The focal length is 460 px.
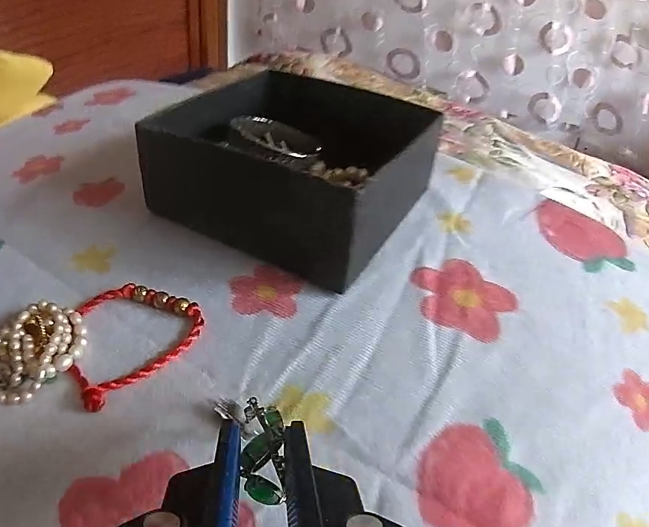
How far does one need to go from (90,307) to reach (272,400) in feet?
0.31

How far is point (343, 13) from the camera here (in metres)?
1.90

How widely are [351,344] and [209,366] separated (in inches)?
2.32

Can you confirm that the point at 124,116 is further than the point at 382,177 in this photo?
Yes

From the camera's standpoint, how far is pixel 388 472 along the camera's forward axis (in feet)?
0.48

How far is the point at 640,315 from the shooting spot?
0.23 meters

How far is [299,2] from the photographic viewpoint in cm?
193.7

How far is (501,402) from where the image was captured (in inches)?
6.90

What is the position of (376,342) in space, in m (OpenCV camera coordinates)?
(0.022, 0.033, 0.193)

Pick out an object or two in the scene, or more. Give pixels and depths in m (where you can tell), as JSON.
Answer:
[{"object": "red cord bracelet", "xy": [144, 333]}, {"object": "metal bangle", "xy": [276, 136]}, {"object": "black box", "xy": [286, 176], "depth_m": 0.187}]

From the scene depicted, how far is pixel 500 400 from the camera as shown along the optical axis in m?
0.18

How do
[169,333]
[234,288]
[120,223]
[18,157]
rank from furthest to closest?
[18,157], [120,223], [234,288], [169,333]

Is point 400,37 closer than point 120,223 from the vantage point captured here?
No

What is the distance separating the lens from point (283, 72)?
0.30 m

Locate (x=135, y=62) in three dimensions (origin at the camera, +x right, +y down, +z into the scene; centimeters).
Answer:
(-46.8, -54.2, 105.3)

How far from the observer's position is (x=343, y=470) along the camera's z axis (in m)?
0.14

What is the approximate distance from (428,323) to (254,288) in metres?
0.08

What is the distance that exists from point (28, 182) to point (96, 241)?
110 mm
